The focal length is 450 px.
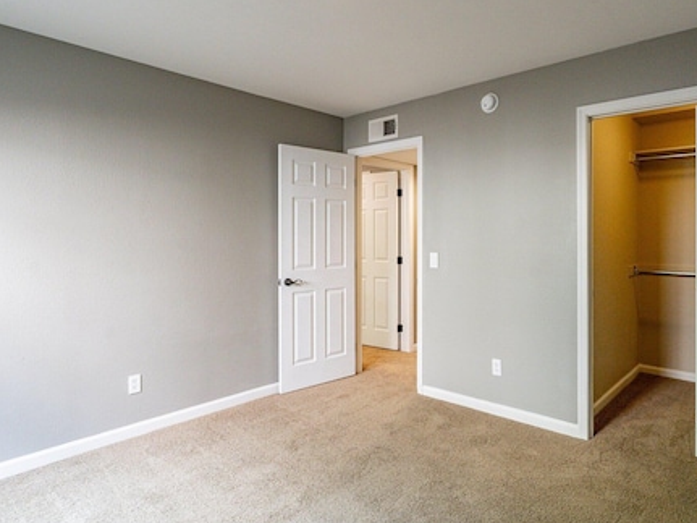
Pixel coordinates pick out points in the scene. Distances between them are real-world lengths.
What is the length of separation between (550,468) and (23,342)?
3.06 metres

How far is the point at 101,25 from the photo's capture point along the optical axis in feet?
8.43

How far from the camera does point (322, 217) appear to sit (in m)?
4.11

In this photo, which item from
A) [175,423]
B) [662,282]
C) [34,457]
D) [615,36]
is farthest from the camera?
[662,282]

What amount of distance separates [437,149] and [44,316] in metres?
2.85

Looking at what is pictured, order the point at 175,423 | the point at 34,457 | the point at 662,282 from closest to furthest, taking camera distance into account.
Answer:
the point at 34,457 < the point at 175,423 < the point at 662,282

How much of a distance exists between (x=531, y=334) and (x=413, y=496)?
1.39m

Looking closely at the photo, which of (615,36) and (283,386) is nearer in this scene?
(615,36)

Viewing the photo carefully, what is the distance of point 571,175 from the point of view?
110 inches

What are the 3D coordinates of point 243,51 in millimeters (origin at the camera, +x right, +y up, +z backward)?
(-641, 1322, -2846)

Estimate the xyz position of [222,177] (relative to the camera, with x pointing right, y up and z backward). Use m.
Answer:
(-0.95, 0.66, -3.58)

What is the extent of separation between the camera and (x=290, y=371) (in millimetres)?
3971

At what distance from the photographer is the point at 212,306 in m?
3.58

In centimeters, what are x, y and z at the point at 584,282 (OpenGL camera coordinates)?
(153, -13, -278)

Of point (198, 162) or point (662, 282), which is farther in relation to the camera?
point (662, 282)

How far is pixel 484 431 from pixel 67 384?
2.63 metres

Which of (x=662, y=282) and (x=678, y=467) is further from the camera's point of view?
(x=662, y=282)

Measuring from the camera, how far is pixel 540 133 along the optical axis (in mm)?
2935

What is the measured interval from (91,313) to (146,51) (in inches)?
65.9

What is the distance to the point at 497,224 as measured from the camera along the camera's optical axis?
3220 mm

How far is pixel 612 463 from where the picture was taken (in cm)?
251

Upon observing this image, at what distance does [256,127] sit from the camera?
3.75 meters

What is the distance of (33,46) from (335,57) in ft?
5.64
